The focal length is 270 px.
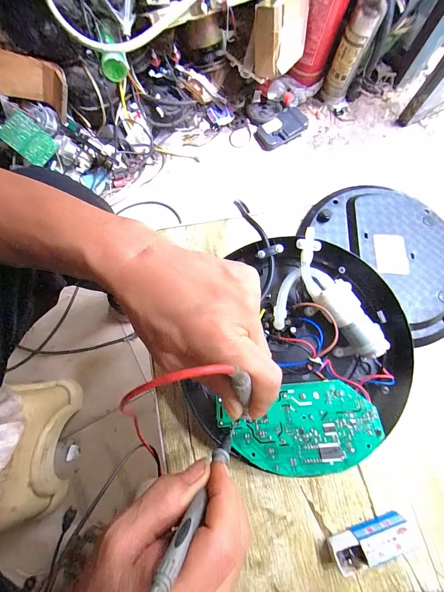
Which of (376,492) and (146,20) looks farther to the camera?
(146,20)

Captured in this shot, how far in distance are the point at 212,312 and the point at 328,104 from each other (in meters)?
1.19

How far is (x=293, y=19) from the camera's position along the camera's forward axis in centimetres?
75.0

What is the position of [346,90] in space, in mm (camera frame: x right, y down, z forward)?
(459, -762, 985)

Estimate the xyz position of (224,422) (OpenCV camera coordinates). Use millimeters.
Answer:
(2, 118, 257)

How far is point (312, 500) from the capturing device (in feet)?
0.89

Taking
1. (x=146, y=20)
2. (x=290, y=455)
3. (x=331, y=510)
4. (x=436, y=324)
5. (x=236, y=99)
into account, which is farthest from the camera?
(x=236, y=99)

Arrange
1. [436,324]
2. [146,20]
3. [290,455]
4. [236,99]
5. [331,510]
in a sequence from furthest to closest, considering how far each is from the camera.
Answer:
[236,99]
[146,20]
[436,324]
[331,510]
[290,455]

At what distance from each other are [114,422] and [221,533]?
0.66 m

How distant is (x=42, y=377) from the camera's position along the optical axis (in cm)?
71.3

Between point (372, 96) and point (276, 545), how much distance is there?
1.38 metres

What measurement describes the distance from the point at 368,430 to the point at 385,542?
99mm

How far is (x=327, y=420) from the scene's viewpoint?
0.826 ft

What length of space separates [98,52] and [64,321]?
2.428 ft

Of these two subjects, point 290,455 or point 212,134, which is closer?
point 290,455

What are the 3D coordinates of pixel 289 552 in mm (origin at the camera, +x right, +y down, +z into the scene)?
(62, 236, 257)

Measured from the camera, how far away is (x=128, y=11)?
698mm

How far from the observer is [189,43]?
0.77 meters

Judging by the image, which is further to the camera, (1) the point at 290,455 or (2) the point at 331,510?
(2) the point at 331,510

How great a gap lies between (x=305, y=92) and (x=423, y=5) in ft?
1.27

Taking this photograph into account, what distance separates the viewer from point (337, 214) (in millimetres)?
346

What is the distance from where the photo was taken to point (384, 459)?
0.29m

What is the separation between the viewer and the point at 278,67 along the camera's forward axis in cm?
83.0
